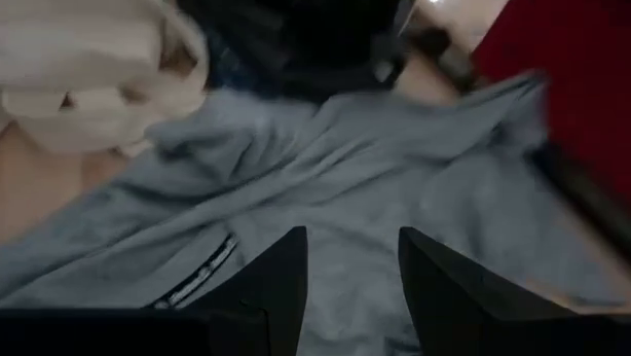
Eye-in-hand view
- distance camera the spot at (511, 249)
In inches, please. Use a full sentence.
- From the viewpoint of this photo, the spot at (511, 249) is 13.6 in away.
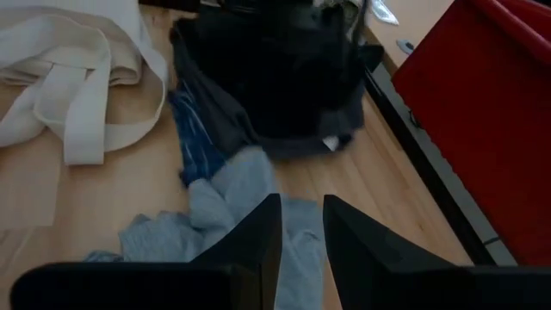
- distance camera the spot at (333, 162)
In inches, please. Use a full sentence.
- From the viewpoint of this photo, the spot at (333, 162) is 17.5 in away.
